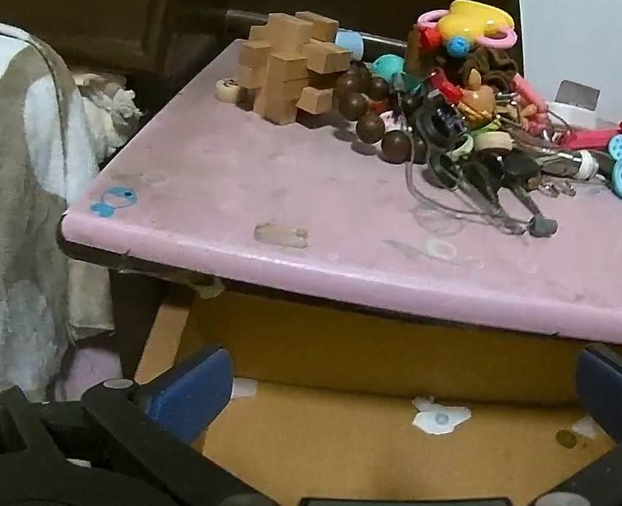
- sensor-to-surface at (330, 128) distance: 37.6 centimeters
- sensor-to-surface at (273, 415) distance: 40.2 centimeters
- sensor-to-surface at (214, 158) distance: 31.3 centimeters
